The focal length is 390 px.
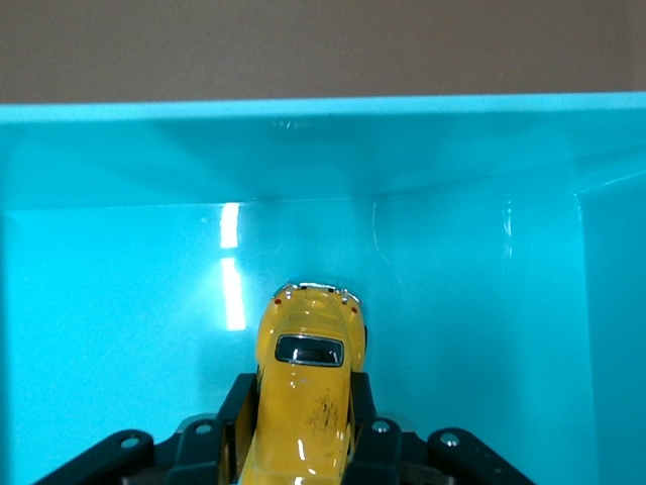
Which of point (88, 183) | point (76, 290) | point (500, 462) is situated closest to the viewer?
point (500, 462)

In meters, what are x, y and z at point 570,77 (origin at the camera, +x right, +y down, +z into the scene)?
(0.121, -0.084, 0.192)

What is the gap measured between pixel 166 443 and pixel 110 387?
0.079m

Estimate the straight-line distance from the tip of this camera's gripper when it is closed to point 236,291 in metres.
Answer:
0.056

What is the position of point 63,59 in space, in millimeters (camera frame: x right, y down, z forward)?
(-125, -89, 185)

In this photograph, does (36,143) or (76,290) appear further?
(76,290)

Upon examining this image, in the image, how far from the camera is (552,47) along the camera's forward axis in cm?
19.2

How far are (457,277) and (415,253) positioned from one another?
0.024m

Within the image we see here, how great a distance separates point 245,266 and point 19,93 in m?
0.135

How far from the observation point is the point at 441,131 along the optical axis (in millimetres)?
116

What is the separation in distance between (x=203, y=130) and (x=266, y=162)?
3.0cm

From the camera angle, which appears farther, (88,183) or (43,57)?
(43,57)

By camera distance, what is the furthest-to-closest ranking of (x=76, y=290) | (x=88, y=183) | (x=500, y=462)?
(x=76, y=290) → (x=88, y=183) → (x=500, y=462)

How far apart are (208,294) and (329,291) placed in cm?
5.9

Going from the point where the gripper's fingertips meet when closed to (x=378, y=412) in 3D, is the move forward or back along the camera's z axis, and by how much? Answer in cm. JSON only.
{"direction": "forward", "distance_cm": 2.0}

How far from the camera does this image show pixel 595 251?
18.9cm

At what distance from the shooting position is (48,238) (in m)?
0.178

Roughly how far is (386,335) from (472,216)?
0.234 ft

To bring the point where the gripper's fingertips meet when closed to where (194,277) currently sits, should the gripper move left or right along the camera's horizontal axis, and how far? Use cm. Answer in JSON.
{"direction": "left", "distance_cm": 5.1}

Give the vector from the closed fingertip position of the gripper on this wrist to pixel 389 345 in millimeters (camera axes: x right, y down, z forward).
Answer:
(40, -15, 22)

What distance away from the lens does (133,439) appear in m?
0.110

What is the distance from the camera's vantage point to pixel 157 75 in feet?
0.611

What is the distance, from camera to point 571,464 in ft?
0.626

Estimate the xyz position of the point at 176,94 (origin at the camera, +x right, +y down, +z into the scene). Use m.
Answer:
(-0.072, -0.073, 0.186)

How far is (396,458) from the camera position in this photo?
0.332 feet

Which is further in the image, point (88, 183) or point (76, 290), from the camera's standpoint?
point (76, 290)

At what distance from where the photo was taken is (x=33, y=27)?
7.27 inches
